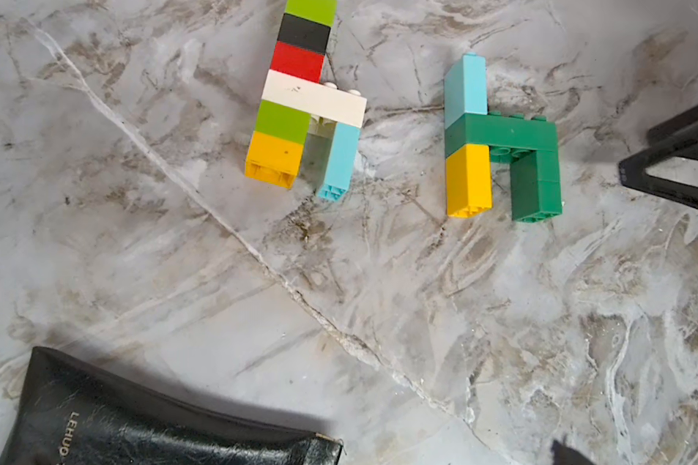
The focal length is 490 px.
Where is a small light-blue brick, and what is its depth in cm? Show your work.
Pixel: (467, 74)
Edges: (465, 54), (465, 113)
Apparent span = 113 - 54 = 59 px
Physical span ≈ 4.0 cm
Depth = focal length * physical span / apparent span = 490 * 4.0 / 59 = 33.2 cm
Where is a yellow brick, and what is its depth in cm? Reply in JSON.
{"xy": [467, 165], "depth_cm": 31.4}
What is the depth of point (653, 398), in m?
0.334
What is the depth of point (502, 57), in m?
0.374
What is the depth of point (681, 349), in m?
0.344
